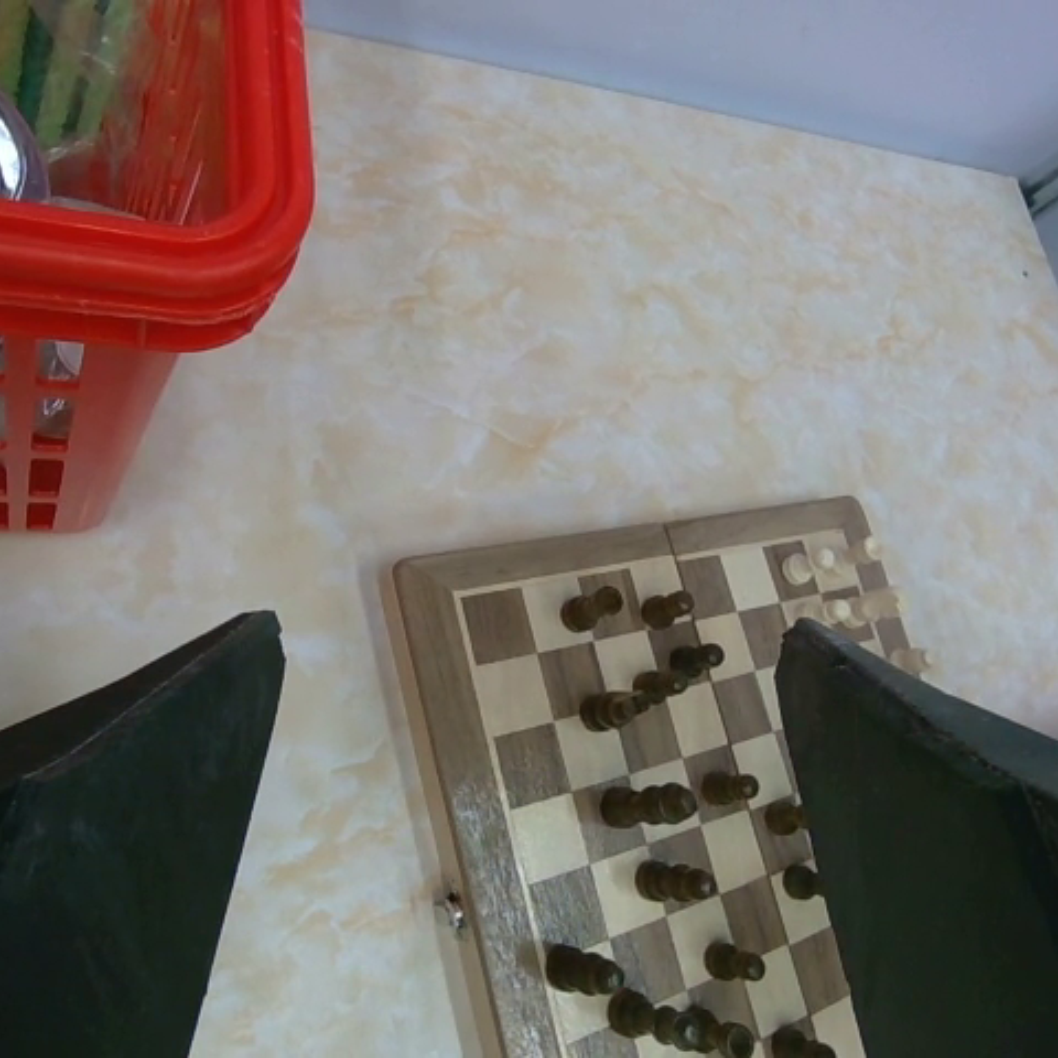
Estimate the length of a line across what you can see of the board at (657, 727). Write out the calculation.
Actual size ≈ 21.3 cm
Edge pixels: (631, 527), (693, 1004)
Apparent size = √((693 − 631)² + (1004 − 527)²) = 481 px
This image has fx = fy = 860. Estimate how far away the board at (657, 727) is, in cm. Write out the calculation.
Depth = focal length × actual size ÷ apparent size = 860 × 21.3 ÷ 481 = 38.1 cm
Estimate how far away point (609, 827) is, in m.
0.373
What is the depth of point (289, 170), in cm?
15.3
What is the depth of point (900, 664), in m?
0.475
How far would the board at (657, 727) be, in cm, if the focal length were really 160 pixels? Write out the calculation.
Depth = focal length × actual size ÷ apparent size = 160 × 21.3 ÷ 481 = 7.1 cm
